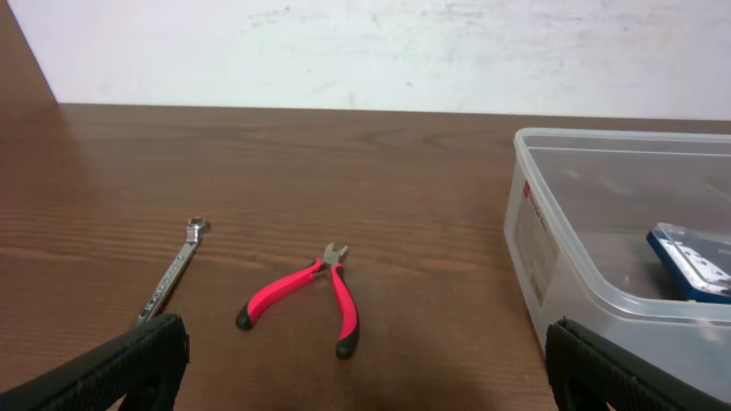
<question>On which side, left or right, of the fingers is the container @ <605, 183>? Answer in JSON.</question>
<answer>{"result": "right"}</answer>
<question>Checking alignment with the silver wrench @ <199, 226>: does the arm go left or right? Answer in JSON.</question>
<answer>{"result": "left"}</answer>
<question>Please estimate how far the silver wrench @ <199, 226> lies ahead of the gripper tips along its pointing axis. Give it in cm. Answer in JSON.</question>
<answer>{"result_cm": 22.9}</answer>
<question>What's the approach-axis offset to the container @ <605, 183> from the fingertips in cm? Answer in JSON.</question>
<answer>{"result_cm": 22.8}</answer>
